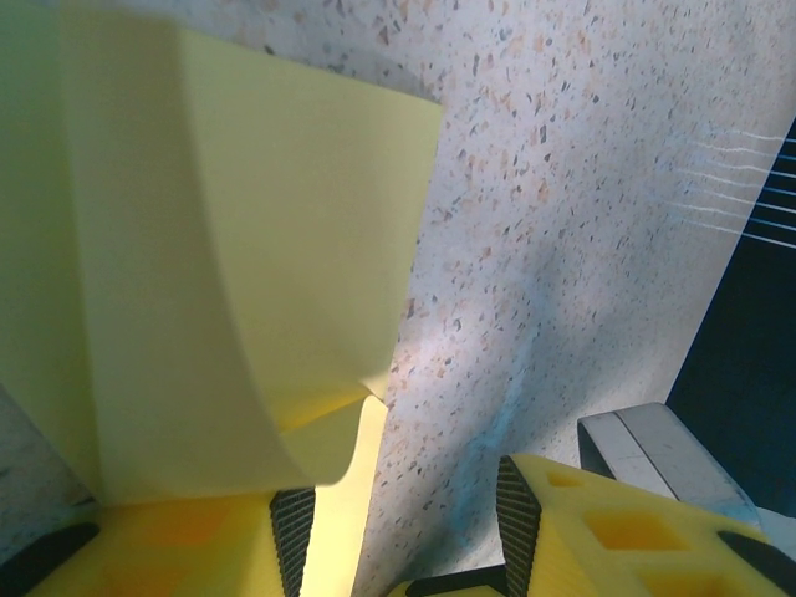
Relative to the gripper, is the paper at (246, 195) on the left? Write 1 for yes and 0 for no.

1

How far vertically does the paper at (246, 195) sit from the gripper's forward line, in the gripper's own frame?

up: 5.6 cm

